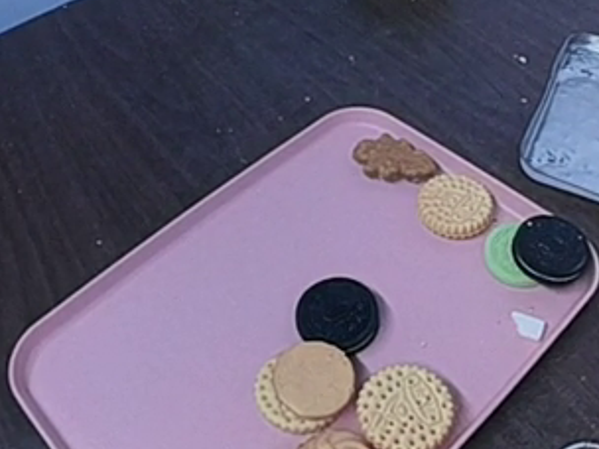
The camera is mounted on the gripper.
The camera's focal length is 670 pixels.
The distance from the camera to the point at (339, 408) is 32 cm.
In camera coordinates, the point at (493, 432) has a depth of 32 cm.
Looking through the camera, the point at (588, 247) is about 37 cm away.
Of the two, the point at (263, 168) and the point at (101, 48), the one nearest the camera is the point at (263, 168).
